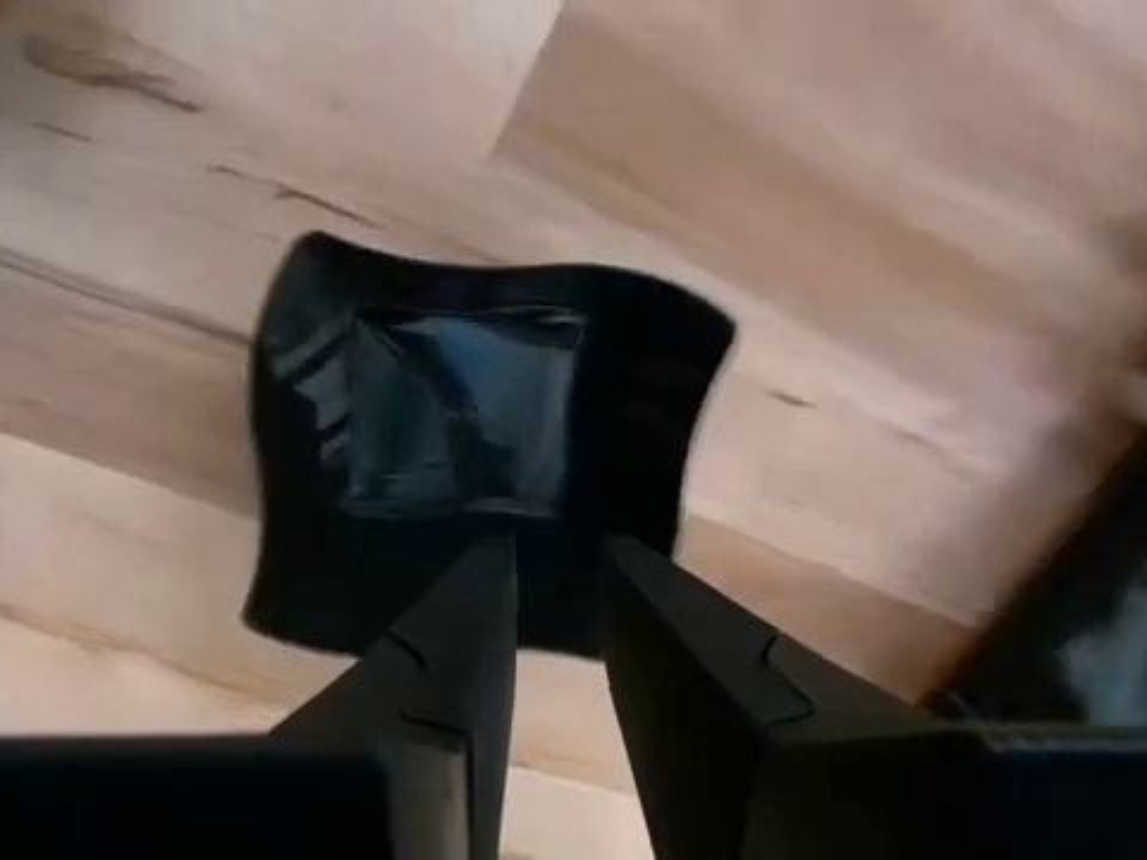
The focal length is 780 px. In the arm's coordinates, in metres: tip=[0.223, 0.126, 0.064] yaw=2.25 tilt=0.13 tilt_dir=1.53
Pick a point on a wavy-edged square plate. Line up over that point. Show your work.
Wavy-edged square plate: at (476, 431)
Spot straight below the gripper: (510, 373)
Offset right in the picture ≈ -0.008 m
Offset up in the picture ≈ -0.014 m
Picture right, in the arm's axes = (cos(yaw), sin(yaw)) = (cos(2.25), sin(2.25)) = (-0.628, 0.778)
Picture up, in the arm's axes = (-sin(yaw), cos(yaw)) = (-0.778, -0.628)
Move = offset right × picture right + offset up × picture up = -0.008 × (-0.628, 0.778) + (-0.014) × (-0.778, -0.628) = (0.016, 0.003) m
Goal = tip + move = (0.223, 0.126) + (0.016, 0.003) = (0.239, 0.129) m
Length of the move = √(0.016² + 0.003²) = 0.016 m
Lined up before moving (within 0.02 m)? 0.016 < 0.02, so yes
